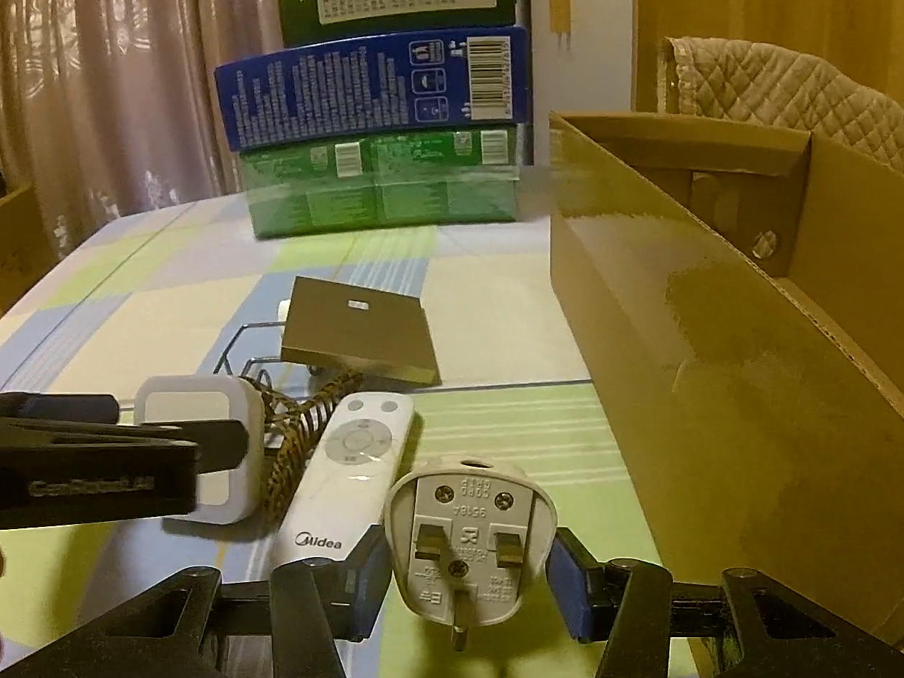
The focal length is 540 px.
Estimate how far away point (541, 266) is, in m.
0.411
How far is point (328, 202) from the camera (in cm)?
46.7
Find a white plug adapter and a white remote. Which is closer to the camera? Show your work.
White plug adapter: at (469, 528), depth ≈ 13.5 cm
White remote: at (353, 466), depth ≈ 23.4 cm
Depths: 13.5 < 23.4
Answer: white plug adapter
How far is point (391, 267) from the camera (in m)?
0.422
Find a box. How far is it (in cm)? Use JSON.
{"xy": [441, 78], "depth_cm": 39.4}
